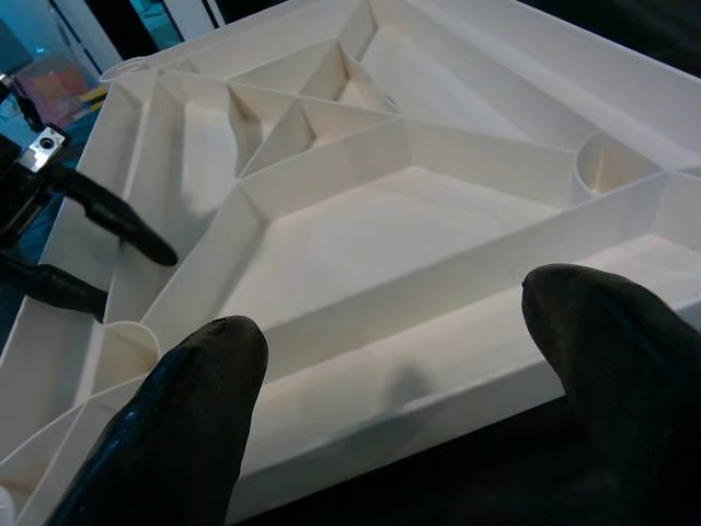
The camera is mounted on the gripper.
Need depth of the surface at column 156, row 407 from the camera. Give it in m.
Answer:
About 0.064 m.
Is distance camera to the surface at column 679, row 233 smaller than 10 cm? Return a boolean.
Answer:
false
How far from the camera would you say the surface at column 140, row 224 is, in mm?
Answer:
Around 230 mm.
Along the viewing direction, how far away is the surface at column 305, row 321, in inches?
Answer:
It's roughly 6.3 in from the lens.
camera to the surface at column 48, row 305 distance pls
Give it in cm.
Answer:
21.6 cm from the camera.
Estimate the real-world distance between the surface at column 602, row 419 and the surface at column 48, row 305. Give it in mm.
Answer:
237 mm
